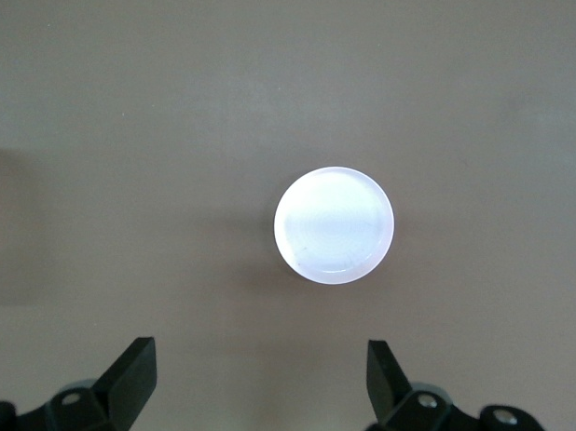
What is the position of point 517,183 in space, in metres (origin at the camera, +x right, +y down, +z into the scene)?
(0.363, -0.050, 0.566)

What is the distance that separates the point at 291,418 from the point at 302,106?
526 mm

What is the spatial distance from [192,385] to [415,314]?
15.66 inches

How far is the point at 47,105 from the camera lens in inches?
21.61

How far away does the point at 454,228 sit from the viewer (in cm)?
57.7

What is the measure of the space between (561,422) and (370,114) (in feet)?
2.065

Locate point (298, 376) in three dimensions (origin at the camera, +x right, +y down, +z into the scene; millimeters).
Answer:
(18, 276, 613)

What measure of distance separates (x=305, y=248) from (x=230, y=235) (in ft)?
0.396

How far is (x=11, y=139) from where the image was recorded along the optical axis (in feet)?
1.824

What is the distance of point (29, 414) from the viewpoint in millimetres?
104

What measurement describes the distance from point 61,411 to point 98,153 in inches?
21.15

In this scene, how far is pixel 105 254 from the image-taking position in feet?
1.912

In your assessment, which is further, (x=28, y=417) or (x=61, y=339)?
(x=61, y=339)

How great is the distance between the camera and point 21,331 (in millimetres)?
601

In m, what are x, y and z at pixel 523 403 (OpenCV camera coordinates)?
(0.409, 0.327, 0.619)

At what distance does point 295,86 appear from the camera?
1.786 ft

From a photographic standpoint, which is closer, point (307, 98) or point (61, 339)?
point (307, 98)

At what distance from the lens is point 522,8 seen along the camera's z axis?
1.736 ft

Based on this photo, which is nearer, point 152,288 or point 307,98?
point 307,98

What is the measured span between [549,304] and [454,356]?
17.9 cm

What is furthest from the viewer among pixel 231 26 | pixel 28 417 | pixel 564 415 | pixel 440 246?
pixel 564 415

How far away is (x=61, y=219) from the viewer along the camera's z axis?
575 mm

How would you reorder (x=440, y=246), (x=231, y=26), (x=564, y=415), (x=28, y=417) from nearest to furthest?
(x=28, y=417) → (x=231, y=26) → (x=440, y=246) → (x=564, y=415)
